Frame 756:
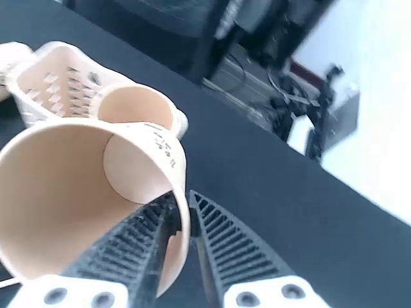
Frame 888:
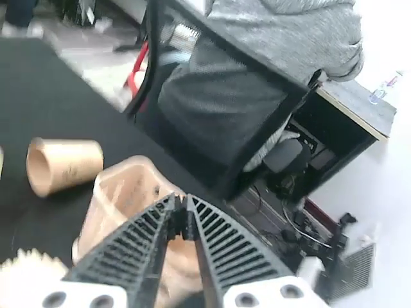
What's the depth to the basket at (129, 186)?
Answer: ~36.5 cm.
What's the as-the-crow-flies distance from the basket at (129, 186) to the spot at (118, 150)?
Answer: ~17.9 cm.
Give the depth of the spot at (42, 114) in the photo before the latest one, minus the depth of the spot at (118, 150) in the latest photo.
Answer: -26.5 cm.
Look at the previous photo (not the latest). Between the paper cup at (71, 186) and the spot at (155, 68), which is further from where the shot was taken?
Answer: The spot at (155, 68).
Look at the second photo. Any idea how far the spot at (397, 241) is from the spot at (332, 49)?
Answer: ~82.2 cm.
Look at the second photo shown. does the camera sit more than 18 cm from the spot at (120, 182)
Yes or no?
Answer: Yes.
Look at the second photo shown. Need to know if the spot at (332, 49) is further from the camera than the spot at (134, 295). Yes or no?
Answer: Yes.
